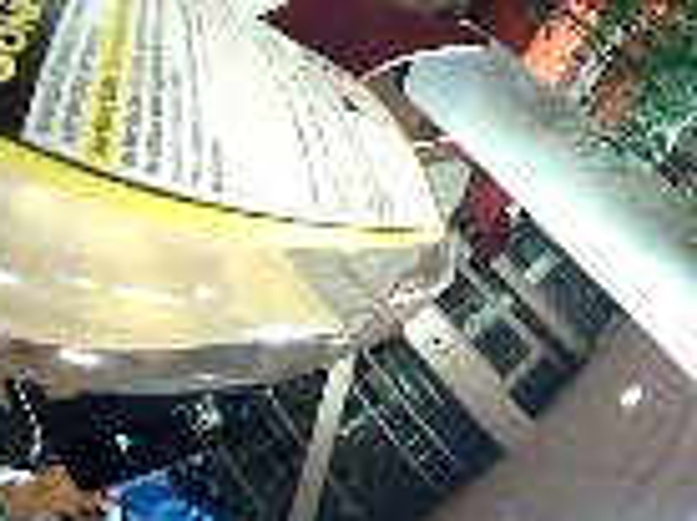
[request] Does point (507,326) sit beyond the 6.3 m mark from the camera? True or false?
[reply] False.
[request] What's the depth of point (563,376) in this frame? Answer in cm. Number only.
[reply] 335.1
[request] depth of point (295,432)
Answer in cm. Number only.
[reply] 364.6
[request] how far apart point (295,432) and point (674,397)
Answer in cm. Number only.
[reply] 332.3
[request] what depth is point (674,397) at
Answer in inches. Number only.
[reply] 107.2
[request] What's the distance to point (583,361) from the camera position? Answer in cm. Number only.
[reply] 325.1
